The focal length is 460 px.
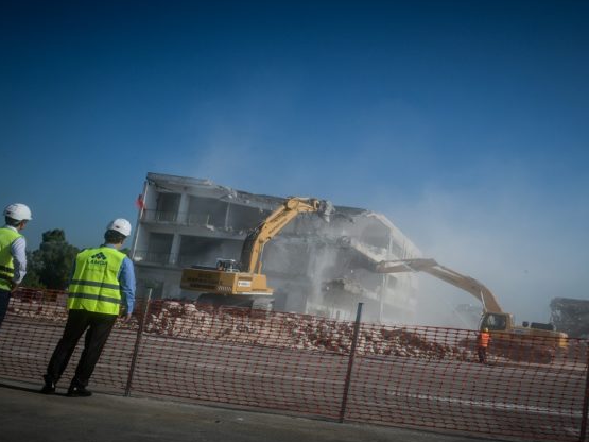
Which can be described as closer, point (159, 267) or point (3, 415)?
point (3, 415)

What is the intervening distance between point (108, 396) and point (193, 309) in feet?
23.2

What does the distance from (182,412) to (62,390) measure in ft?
5.19

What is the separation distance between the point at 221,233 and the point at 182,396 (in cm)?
2977

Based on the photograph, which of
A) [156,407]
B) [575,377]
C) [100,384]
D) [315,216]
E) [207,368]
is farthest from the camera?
[315,216]

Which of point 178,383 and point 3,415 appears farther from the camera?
point 178,383

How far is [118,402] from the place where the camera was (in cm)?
491

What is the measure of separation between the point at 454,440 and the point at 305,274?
27105 mm

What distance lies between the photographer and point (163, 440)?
12.0 ft

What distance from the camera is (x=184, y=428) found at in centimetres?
406

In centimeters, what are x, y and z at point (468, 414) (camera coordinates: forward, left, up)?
(644, -250, -278)

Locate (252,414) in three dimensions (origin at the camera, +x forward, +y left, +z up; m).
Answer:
(4.88, 0.43, -2.02)

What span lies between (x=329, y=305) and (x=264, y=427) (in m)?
28.6

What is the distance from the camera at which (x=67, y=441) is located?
346 cm

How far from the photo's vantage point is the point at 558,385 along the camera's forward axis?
39.5 ft

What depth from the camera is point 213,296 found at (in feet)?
58.8

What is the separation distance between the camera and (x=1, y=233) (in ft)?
16.6

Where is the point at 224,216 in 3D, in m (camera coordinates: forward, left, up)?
(37.78, 5.56, 0.37)

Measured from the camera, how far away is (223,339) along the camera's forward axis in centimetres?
1537

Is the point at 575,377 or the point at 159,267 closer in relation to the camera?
the point at 575,377

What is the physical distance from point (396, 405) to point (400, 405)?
0.10 m

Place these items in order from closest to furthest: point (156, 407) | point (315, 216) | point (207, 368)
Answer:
point (156, 407) → point (207, 368) → point (315, 216)

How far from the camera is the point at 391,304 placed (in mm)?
43569
